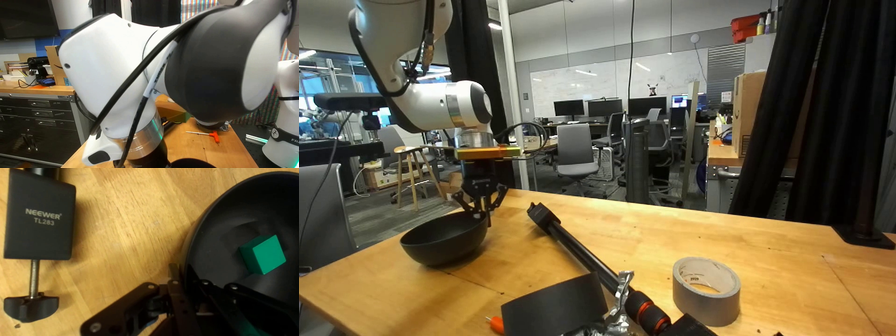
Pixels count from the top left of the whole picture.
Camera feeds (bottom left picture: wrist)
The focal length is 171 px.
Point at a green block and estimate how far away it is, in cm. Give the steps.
Location: (264, 255)
Edges: (255, 237), (270, 271)
Apparent size = √((270 − 255)² + (271 − 237)²) = 37 px
True size ≈ 3.8 cm
Distance = focal length × true size ÷ apparent size = 171 × 3.8 ÷ 37 = 17.6 cm
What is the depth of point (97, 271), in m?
0.198
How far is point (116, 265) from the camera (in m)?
0.200
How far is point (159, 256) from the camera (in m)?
0.205
